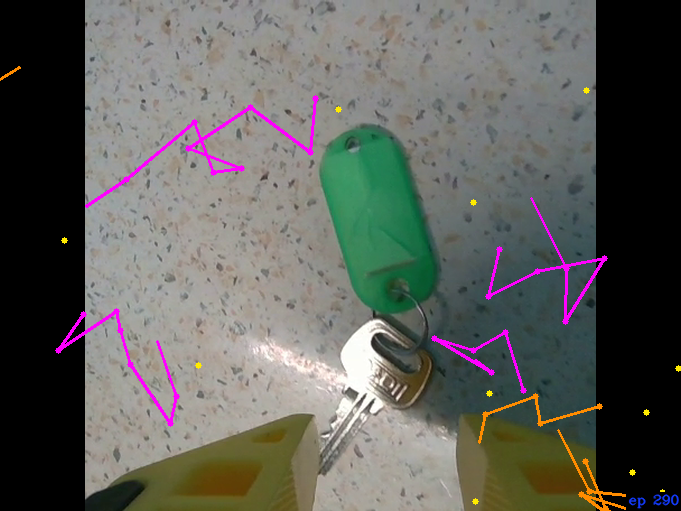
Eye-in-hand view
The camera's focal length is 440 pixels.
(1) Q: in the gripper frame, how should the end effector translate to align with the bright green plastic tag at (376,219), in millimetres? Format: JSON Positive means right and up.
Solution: {"right_mm": -2, "up_mm": 35}
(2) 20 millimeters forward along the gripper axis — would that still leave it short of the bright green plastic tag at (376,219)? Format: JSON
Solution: {"value": true}
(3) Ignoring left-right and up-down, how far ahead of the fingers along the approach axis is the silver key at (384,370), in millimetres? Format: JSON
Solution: {"value_mm": 27}
